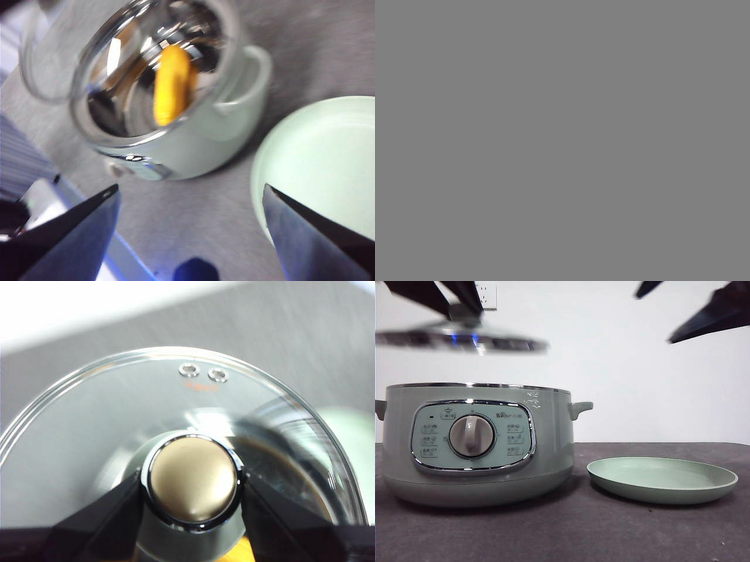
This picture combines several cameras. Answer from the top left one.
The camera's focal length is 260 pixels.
### If I'm looking through this camera, how far away is point <25, 92> (m)? Round it.
0.74 metres

### does the plate located at <328, 163> sit closer to the lens than the yellow corn located at <170, 84> does
yep

### From where the camera stands, is the steamer located at <193, 141> or point <140, 82> closer?
the steamer located at <193, 141>

